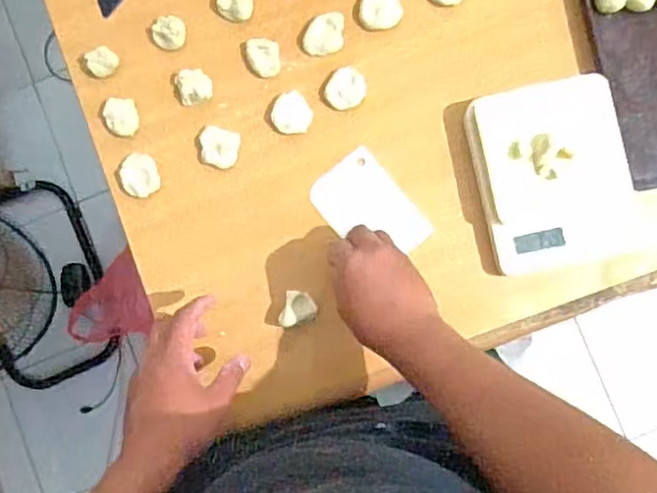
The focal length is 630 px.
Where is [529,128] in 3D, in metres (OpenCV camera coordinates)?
(0.188, -0.111, 0.605)

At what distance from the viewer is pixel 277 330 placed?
0.634 meters

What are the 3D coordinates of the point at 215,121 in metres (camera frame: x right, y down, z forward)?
(-0.116, -0.129, 0.643)

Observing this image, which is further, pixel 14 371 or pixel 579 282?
pixel 14 371

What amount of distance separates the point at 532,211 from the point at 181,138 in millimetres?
355

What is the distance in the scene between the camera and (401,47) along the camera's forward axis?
64.7cm

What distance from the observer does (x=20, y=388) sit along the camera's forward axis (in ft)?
4.495

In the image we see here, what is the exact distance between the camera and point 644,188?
2.088 feet

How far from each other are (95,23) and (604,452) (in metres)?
0.613

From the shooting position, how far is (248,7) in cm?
65.3

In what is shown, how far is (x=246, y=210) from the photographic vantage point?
0.643 m

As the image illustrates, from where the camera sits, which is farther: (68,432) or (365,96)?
(68,432)

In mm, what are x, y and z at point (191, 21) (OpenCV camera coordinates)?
(-144, -236, 654)

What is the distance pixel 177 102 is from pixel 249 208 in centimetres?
13.4

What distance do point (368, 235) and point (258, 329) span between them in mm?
152

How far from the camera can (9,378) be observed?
1345 millimetres

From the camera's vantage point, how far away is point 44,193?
1.436 metres

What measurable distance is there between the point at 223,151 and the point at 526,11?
0.335 metres

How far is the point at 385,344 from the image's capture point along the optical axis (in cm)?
50.9

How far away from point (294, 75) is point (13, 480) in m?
1.181
